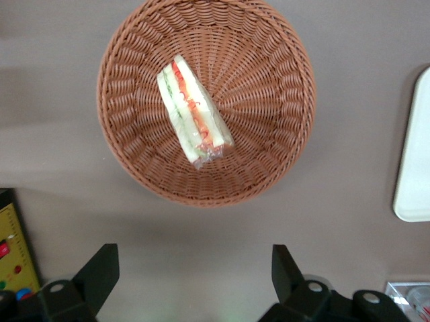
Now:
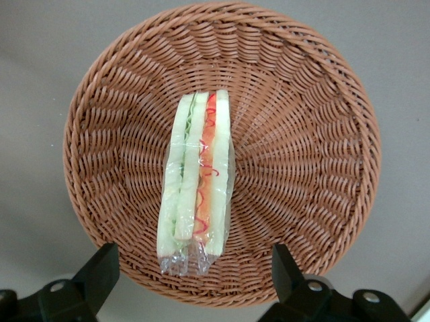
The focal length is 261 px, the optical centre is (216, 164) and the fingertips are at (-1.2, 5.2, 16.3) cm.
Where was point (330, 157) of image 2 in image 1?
[283, 77]
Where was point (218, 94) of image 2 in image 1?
[177, 60]
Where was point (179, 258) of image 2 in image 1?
[204, 158]
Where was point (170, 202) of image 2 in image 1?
[182, 133]
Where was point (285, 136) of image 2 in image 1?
[245, 72]
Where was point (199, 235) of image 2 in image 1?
[206, 138]
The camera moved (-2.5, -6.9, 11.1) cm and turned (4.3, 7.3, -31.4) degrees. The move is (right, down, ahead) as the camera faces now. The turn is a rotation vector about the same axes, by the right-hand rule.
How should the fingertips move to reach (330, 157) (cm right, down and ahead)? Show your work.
Same point in image 1: (283, 77)
Lens distortion: small
Corrected for the turn = (283, 77) rotated by (-4.3, -7.3, 31.4) degrees = (278, 136)
Parallax in x = 278 - 330 = -52 px
Pixels from centre = 278 - 216 = 62 px
Depth = (focal length * move right - pixels from centre * move ahead) / parallax = (261 * (-2.5) - 62 * 11.1) / (-52) = (-652.5 - 688.2) / (-52) = -1340.7 / (-52) = 25.8 cm
Right of the camera = (x - centre x) * depth / focal length = (330 - 216) * 25.8 / 261 = 11.3 cm
Down from the camera = (y - centre y) * depth / focal length = (157 - 164) * 25.8 / 261 = -0.7 cm
From the fingertips = (right, down, depth) - fingertips = (11.3, -0.7, 25.8) - (-1.2, 5.2, 16.3) = (12.5, -5.9, 9.5) cm
Between the fingers? no
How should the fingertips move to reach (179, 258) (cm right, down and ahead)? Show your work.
Same point in image 1: (204, 158)
Lens distortion: small
Corrected for the turn = (204, 158) rotated by (-4.3, -7.3, 31.4) degrees = (172, 162)
Parallax in y = 162 - 258 = -96 px
Pixels from centre = 162 - 164 = -2 px
Depth = (focal length * move down - pixels from centre * move ahead) / parallax = (261 * (-6.9) - (-2) * 11.1) / (-96) = (-1800.9 - (-22.2)) / (-96) = -1778.7 / (-96) = 18.5 cm
Right of the camera = (x - centre x) * depth / focal length = (179 - 216) * 18.5 / 261 = -2.6 cm
Down from the camera = (y - centre y) * depth / focal length = (258 - 164) * 18.5 / 261 = 6.7 cm
From the fingertips = (right, down, depth) - fingertips = (-2.6, 6.7, 18.5) - (-1.2, 5.2, 16.3) = (-1.4, 1.5, 2.2) cm
Between the fingers? no
